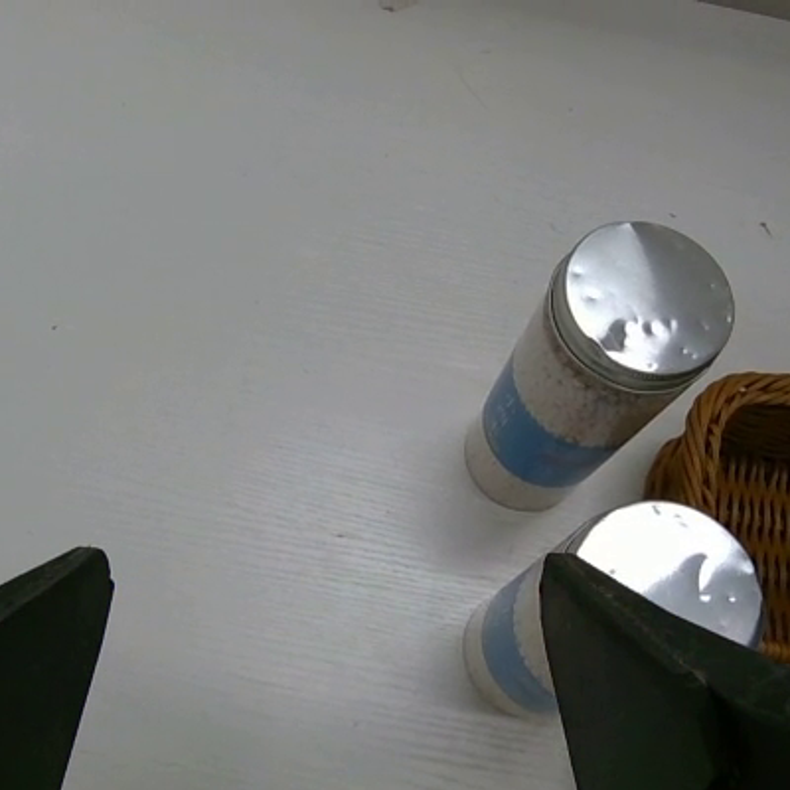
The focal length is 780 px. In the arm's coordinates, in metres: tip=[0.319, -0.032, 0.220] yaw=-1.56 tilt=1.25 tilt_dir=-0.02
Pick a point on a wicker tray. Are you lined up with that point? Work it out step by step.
Wicker tray: pixel (779, 453)
Where the gripper would land if it went straight down: (293, 687)
Gap right in the picture ≈ 0.233 m
Gap up in the picture ≈ 0.111 m
Picture right, in the arm's axes = (cos(yaw), sin(yaw)) = (cos(-1.56), sin(-1.56)) = (0.011, -1.000)
Picture up, in the arm's axes = (-sin(yaw), cos(yaw)) = (1.000, 0.011)
Move = gap right × picture right + gap up × picture up = 0.233 × (0.011, -1.000) + 0.111 × (1.000, 0.011) = (0.114, -0.232) m
Target = tip + move = (0.319, -0.032) + (0.114, -0.232) = (0.433, -0.264) m
Distance to move = √(0.114² + (-0.232)²) = 0.258 m
Lined up (within 0.02 m)? 0.258 ≥ 0.02, so no
